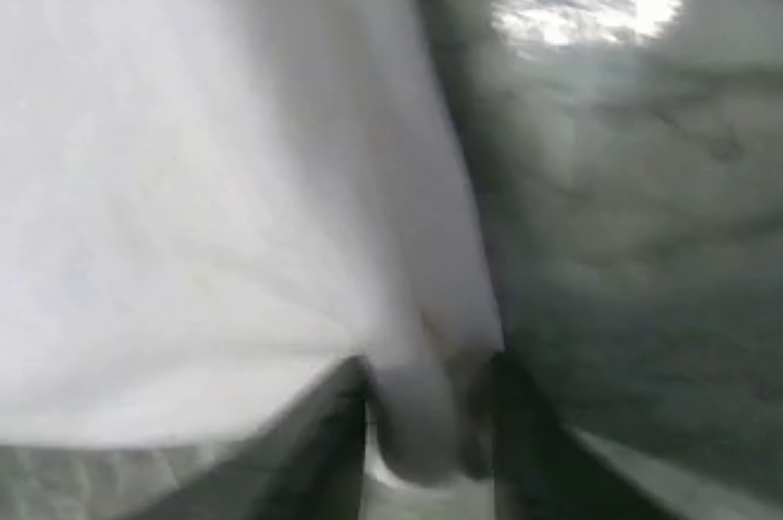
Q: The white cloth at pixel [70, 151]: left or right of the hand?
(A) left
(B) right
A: A
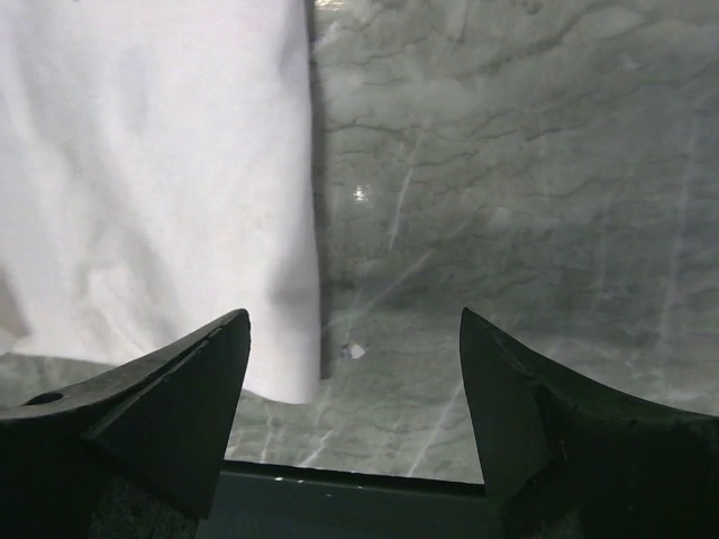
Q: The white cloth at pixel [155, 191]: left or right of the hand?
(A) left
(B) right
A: A
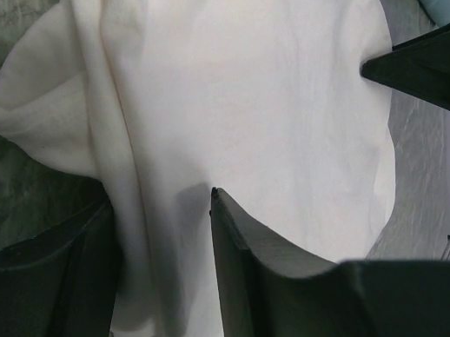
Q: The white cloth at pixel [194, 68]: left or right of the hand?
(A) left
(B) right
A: B
